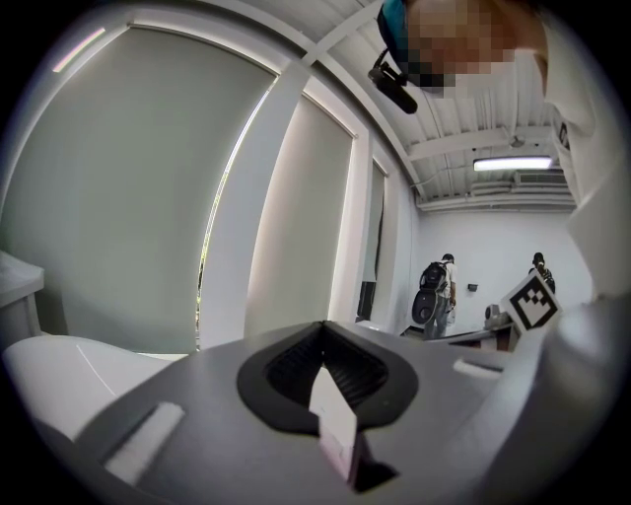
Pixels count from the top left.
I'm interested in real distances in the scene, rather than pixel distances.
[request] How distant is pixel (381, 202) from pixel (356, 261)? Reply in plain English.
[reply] It comes to 1.17 m.
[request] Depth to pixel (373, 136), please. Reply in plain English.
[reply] Maybe 1.34 m.
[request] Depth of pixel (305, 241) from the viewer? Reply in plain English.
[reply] Around 1.05 m.
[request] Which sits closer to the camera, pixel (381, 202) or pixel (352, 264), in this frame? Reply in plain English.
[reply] Looks like pixel (352, 264).
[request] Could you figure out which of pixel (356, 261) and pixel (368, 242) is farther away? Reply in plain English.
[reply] It's pixel (368, 242).
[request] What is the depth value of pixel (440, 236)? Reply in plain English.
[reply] It's roughly 2.38 m from the lens.
